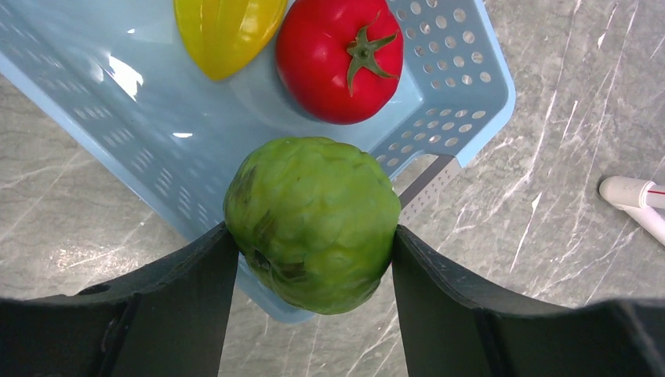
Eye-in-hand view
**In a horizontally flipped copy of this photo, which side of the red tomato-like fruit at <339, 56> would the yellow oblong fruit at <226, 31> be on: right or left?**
Right

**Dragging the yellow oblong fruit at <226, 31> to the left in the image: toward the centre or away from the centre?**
Away from the centre

